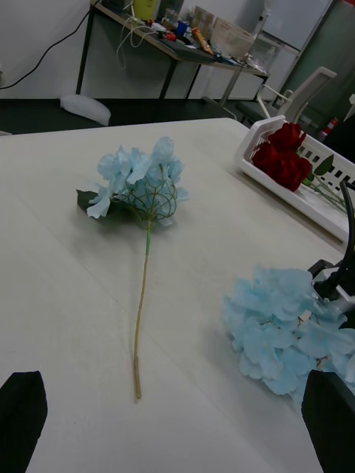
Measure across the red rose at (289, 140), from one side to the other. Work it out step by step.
Real size ≈ 6.7 cm
Edges: (280, 129), (297, 149)
Apparent size = sqrt((297 - 280)^2 + (149 - 129)^2) = 26 px
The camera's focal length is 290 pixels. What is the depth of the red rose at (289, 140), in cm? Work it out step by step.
Depth = focal length * real size / apparent size = 290 * 6.7 / 26 = 74.7 cm
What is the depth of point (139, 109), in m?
2.78
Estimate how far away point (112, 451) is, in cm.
22.7
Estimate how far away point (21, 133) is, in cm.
174.8
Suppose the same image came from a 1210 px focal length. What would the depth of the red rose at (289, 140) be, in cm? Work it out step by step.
Depth = focal length * real size / apparent size = 1210 * 6.7 / 26 = 311.8 cm
